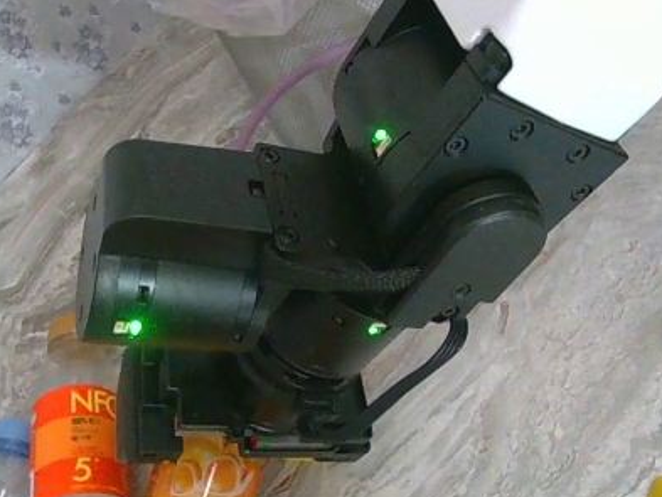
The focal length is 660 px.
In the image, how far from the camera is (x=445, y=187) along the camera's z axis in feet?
0.615

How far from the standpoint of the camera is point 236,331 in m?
0.223

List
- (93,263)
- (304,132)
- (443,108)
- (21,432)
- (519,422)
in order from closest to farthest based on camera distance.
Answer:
(443,108) → (93,263) → (519,422) → (21,432) → (304,132)

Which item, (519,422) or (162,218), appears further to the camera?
(519,422)

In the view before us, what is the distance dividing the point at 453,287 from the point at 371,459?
0.683 ft

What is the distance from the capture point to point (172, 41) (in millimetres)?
706

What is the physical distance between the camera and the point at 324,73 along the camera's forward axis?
1.427 ft

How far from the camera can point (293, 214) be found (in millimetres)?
214

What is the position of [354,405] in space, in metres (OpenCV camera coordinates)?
(0.011, 0.076, 0.320)

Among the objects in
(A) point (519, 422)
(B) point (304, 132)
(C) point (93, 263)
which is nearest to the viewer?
(C) point (93, 263)

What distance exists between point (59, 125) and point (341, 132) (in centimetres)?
51.9

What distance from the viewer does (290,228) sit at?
8.21 inches

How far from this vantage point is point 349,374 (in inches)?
10.39

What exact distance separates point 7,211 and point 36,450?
12.39 inches

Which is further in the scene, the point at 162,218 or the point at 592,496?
the point at 592,496

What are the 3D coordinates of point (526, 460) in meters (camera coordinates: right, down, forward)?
(0.105, 0.115, 0.358)

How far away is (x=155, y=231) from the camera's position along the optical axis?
194mm

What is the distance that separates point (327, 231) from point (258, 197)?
0.025 m

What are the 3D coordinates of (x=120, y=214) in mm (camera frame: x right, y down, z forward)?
(-61, -10, 190)

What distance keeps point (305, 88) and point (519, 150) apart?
11.52 inches

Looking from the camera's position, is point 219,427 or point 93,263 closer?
point 93,263

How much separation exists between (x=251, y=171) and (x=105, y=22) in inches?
21.88

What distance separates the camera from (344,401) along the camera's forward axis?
31.7 cm
